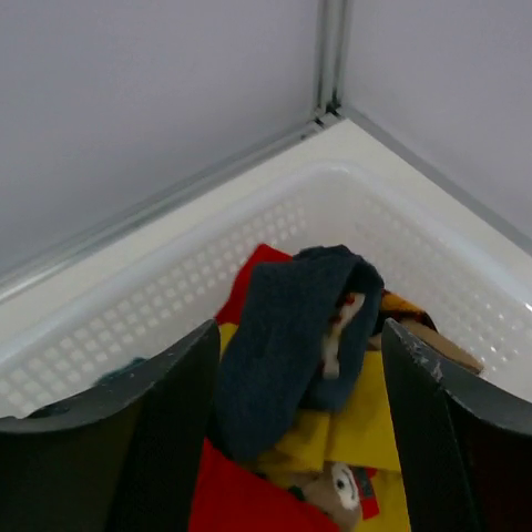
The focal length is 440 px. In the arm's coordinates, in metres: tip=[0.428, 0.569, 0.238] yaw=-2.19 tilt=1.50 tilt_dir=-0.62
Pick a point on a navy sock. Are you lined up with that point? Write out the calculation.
Navy sock: pixel (289, 334)
Where the gripper would land if lowered vertically: (290, 422)
Error right in the image ≈ -0.002 m
Error up in the image ≈ 0.053 m
Image right, in the arm's axes = (cos(yaw), sin(yaw)) = (cos(-2.19), sin(-2.19)) = (-0.580, -0.814)
Image up, in the arm's axes = (-sin(yaw), cos(yaw)) = (0.814, -0.580)
Move = error right × image right + error up × image up = -0.002 × (-0.580, -0.814) + 0.053 × (0.814, -0.580) = (0.044, -0.029) m
New position = tip + move = (0.428, 0.569) + (0.044, -0.029) = (0.472, 0.540) m
Length of the move = √(0.044² + (-0.029)²) = 0.053 m
Lined up (within 0.02 m)? 0.053 ≥ 0.02, so no
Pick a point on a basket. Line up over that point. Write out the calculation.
Basket: pixel (454, 293)
Where the gripper would land if lowered vertically: (290, 422)
Error right in the image ≈ 0.122 m
Error up in the image ≈ 0.106 m
Image right, in the arm's axes = (cos(yaw), sin(yaw)) = (cos(-2.19), sin(-2.19)) = (-0.580, -0.814)
Image up, in the arm's axes = (-sin(yaw), cos(yaw)) = (0.814, -0.580)
Move = error right × image right + error up × image up = 0.122 × (-0.580, -0.814) + 0.106 × (0.814, -0.580) = (0.016, -0.161) m
New position = tip + move = (0.428, 0.569) + (0.016, -0.161) = (0.444, 0.408) m
Length of the move = √(0.016² + (-0.161)²) = 0.162 m
Already lined up (within 0.02 m)? 0.162 ≥ 0.02, so no
